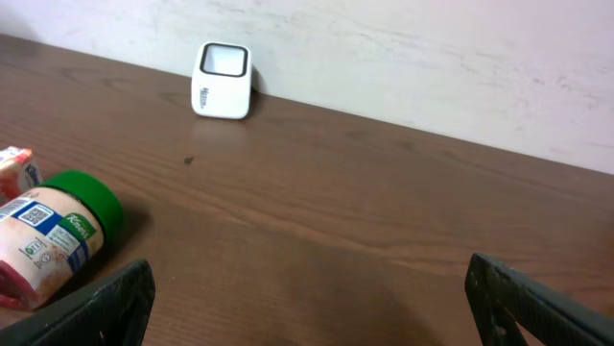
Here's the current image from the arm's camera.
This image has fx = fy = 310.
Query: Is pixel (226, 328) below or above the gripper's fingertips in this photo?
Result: Below
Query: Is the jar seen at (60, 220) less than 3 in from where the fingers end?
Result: No
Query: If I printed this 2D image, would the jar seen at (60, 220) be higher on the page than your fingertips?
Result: Yes
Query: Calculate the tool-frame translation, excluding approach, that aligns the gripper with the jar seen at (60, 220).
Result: Left by 6.6 in, then down by 1.8 in
